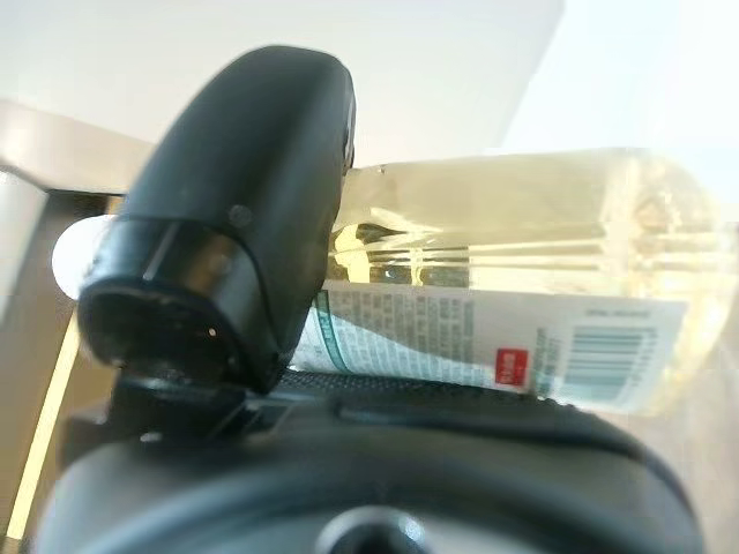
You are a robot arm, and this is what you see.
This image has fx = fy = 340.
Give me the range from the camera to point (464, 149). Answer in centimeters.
Along the camera's viewing axis, point (464, 149) is 41.4 cm out.
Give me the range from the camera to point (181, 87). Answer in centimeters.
Along the camera's viewing axis, point (181, 87) is 38.1 cm out.
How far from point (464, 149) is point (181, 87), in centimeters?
The vector from point (181, 87) to point (464, 149) has a length of 32.5 cm.
